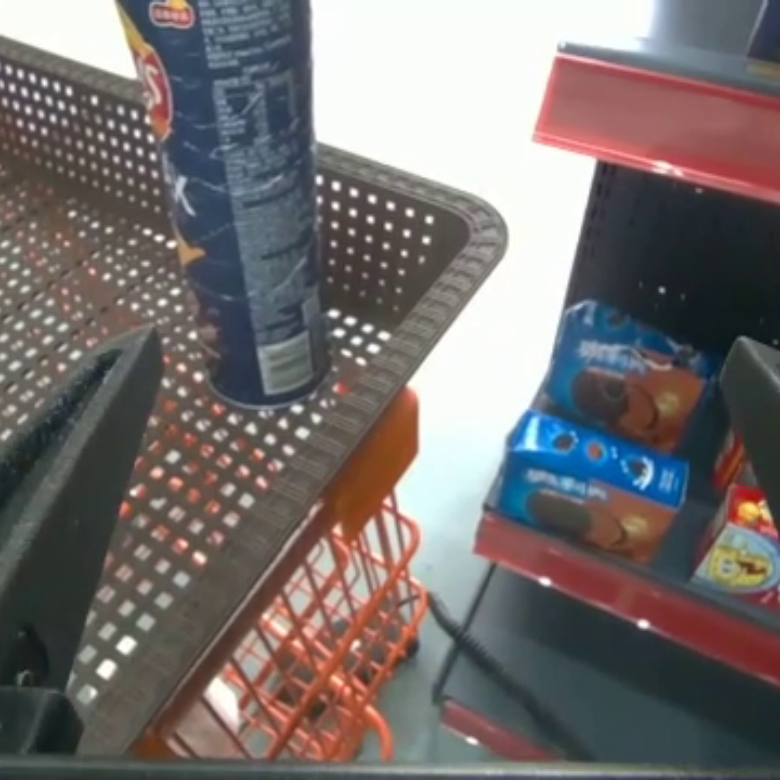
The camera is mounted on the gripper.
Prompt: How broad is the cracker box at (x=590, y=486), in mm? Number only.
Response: 139

